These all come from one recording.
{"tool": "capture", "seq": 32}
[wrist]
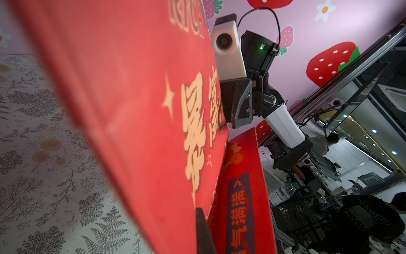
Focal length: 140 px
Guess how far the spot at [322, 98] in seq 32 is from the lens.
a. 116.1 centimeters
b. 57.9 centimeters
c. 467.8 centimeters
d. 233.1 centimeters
b
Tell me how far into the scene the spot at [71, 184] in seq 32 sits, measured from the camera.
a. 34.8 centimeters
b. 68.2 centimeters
a
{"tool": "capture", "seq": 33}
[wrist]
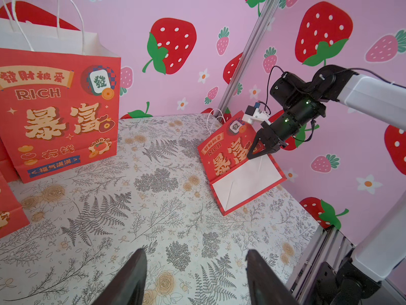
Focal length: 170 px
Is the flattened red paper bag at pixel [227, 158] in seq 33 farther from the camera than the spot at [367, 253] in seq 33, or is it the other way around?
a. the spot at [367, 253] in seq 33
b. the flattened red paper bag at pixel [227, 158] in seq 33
b
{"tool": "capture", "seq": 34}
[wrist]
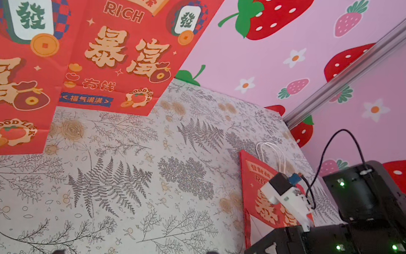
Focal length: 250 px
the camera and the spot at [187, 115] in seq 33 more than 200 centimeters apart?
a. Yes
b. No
b
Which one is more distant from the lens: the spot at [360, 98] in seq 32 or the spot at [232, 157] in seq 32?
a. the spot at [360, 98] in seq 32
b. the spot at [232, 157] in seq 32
a
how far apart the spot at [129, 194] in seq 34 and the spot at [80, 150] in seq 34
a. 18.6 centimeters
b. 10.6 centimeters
b
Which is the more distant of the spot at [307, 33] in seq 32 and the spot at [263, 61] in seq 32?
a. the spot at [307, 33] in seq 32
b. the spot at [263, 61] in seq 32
a
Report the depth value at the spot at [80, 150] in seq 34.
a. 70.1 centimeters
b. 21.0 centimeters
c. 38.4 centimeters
c
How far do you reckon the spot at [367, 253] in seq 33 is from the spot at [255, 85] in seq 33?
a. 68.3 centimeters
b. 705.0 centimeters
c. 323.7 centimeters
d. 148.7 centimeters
a
